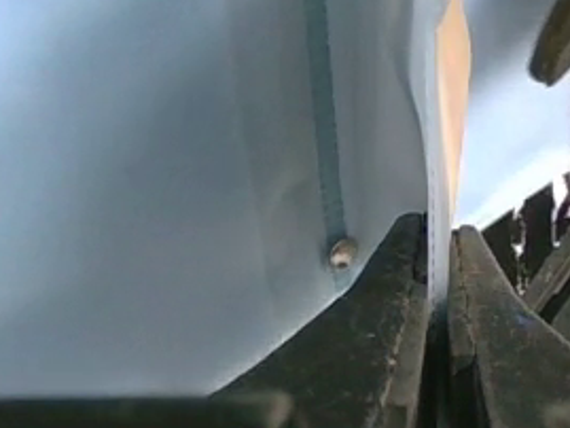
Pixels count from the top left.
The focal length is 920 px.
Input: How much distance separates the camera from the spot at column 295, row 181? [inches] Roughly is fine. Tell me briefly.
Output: Looks like 6 inches.
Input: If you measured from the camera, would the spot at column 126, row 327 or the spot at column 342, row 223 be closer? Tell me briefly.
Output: The spot at column 126, row 327.
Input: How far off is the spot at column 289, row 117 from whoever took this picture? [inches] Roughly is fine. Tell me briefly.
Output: About 5 inches from the camera.
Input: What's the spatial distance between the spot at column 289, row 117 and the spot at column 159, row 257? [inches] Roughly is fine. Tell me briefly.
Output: The distance is about 1 inch.
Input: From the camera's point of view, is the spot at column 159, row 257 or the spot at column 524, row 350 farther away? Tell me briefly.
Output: the spot at column 159, row 257
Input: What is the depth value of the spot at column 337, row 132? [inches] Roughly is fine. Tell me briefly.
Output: Close to 6 inches.
